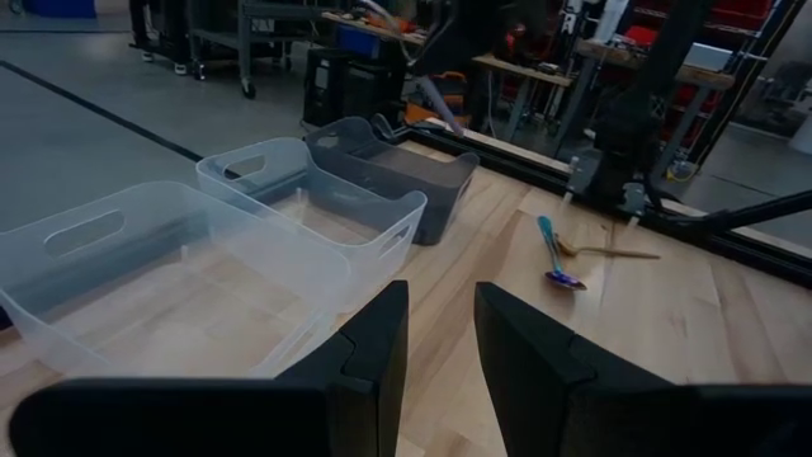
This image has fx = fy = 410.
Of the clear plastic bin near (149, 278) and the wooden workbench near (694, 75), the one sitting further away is the wooden workbench.
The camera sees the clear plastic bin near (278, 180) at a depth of 48.2cm.
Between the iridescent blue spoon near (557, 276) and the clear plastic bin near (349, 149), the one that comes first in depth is the iridescent blue spoon.
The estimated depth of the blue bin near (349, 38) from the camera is 315.4cm.
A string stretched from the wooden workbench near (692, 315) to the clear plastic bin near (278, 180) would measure 50.7cm.
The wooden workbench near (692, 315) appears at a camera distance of 47.3cm.
